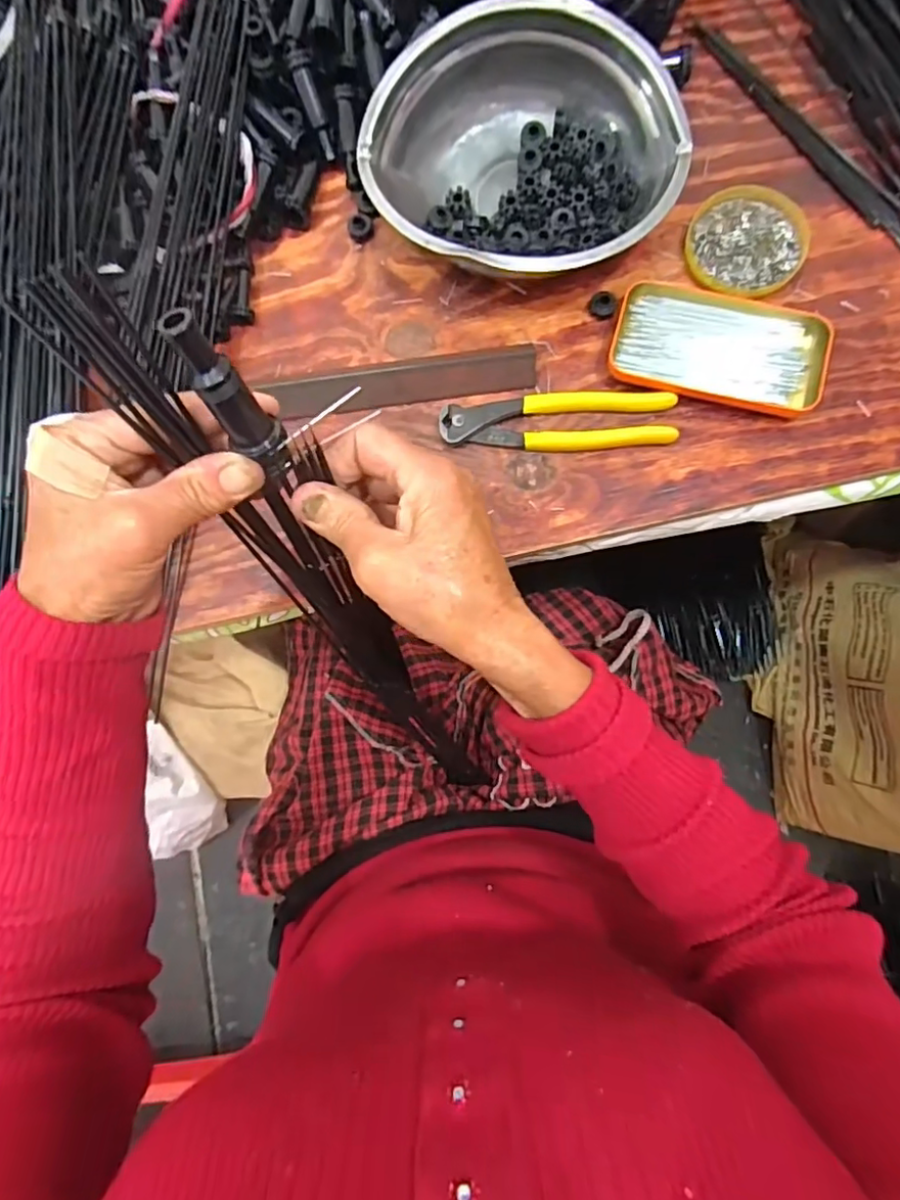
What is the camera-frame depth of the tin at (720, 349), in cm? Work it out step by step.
Edge pixels: (615, 327), (827, 372)
Real span parallel to the image plane ≈ 15.3 cm
Span in the image = √((827 − 615)² + (372 − 327)²) = 217 px
Focal length ≈ 600 px
Depth = focal length × real span ÷ span in the image = 600 × 15.3 ÷ 217 = 42.3 cm
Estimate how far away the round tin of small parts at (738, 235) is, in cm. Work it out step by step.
Edge pixels: (683, 241), (810, 241)
Real span parallel to the image plane ≈ 9.3 cm
Span in the image = 810 − 683 = 127 px
Depth = focal length × real span ÷ span in the image = 600 × 9.3 ÷ 127 = 43.9 cm
